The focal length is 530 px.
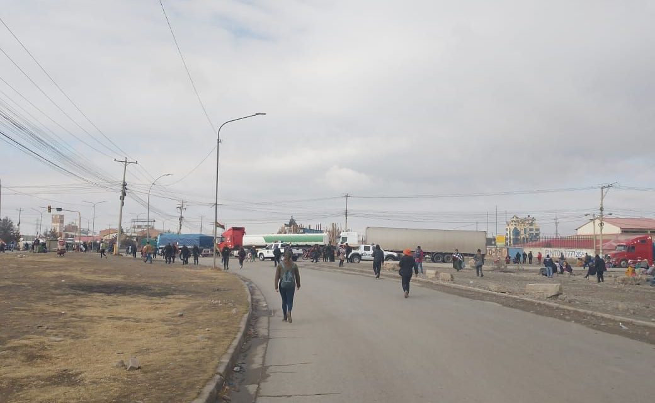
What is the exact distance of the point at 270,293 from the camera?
65.8ft

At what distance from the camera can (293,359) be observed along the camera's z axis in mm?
8164

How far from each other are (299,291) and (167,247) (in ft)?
81.8

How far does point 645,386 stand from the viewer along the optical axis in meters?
6.61

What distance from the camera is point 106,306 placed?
13.6 metres

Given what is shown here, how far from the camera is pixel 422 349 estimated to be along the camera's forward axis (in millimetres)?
8742

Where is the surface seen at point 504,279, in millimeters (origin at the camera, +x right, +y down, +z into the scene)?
(10216, 4482, 30719)

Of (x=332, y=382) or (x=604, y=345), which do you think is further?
(x=604, y=345)

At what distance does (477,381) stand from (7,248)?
84.5 metres

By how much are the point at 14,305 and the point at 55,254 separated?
40.6 metres

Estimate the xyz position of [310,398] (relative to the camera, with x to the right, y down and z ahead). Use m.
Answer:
(-0.19, 2.22, 6.00)

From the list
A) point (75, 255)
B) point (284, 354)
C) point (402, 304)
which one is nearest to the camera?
point (284, 354)

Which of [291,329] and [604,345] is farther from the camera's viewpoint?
[291,329]

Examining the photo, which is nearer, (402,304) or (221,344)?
(221,344)

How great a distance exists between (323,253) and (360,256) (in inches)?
152

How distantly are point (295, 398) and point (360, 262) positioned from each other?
157 feet

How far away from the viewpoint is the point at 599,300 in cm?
1780

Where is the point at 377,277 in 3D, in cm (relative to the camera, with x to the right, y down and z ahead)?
(268, 407, 2856)

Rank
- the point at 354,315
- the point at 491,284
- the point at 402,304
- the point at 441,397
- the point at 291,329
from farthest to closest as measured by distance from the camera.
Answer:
the point at 491,284, the point at 402,304, the point at 354,315, the point at 291,329, the point at 441,397

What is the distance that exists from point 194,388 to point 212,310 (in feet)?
25.1

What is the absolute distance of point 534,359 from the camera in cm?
813

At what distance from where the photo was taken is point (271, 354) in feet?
28.5

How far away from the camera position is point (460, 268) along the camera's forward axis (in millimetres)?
39844
